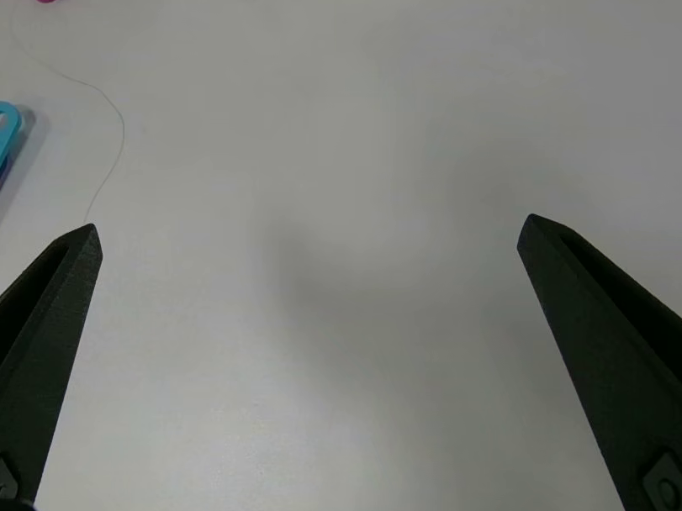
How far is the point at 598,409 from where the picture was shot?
0.325ft

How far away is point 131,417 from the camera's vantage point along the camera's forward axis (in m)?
0.237

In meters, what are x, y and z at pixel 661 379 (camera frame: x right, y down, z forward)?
(0.045, 0.018, 0.083)

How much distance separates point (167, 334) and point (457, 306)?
13.0cm

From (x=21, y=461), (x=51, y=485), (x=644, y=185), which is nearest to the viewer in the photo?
(x=21, y=461)

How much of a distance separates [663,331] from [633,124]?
0.653 ft

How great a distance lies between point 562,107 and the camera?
26.3 cm

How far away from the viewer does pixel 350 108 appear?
26.3 centimetres

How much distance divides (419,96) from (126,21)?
0.506ft

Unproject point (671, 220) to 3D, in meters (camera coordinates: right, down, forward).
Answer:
(0.140, -0.015, 0.254)

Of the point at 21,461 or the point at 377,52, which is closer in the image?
the point at 21,461

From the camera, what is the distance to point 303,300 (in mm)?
247

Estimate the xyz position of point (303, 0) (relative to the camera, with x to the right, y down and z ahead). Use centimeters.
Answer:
(-2.0, -12.7, 27.3)

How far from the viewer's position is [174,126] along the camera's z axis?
26.2 centimetres

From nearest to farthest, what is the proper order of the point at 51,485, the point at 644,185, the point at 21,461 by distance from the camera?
the point at 21,461, the point at 51,485, the point at 644,185

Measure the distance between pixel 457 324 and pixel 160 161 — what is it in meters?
0.158

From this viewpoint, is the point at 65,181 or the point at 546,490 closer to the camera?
the point at 546,490

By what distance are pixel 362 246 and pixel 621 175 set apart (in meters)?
0.117

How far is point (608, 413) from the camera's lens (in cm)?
9.6

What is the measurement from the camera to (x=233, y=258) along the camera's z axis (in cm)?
25.0

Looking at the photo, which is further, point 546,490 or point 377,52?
point 377,52

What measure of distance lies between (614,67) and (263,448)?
0.233m

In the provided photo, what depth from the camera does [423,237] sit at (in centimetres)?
25.2
